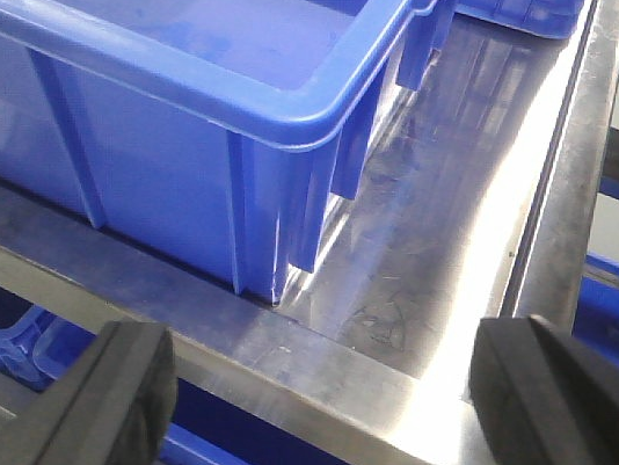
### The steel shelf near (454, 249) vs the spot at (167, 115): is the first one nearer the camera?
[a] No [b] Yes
[a] No

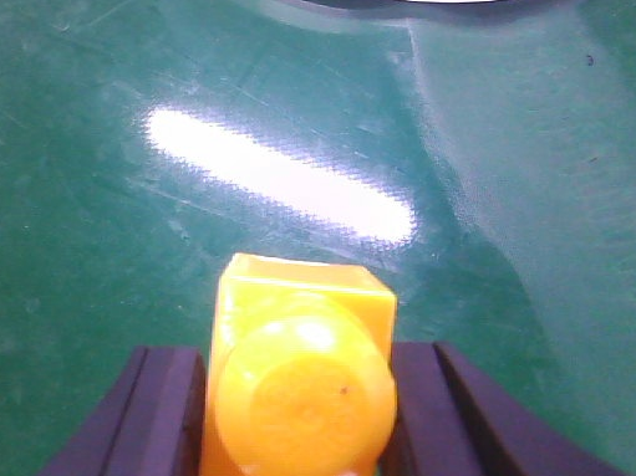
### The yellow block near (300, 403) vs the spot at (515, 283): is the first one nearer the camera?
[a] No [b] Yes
[b] Yes

